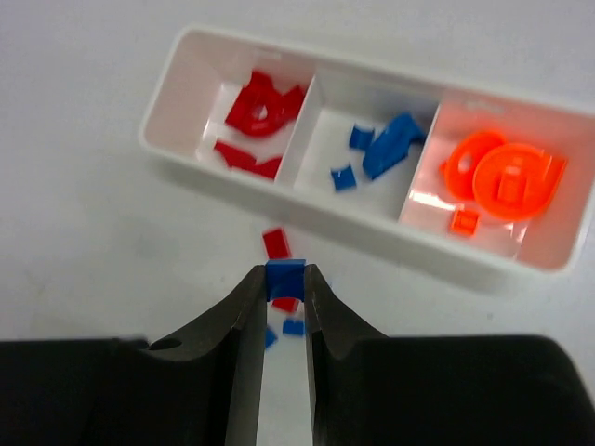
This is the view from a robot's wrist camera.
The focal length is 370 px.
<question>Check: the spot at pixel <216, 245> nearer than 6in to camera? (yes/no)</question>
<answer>no</answer>
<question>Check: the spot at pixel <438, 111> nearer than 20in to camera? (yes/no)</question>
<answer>yes</answer>
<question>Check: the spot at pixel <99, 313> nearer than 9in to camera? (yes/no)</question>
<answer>no</answer>
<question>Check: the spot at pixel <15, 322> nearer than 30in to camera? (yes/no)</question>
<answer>yes</answer>
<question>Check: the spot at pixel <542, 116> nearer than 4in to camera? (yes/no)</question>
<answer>no</answer>
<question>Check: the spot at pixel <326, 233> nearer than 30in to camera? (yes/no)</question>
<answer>yes</answer>
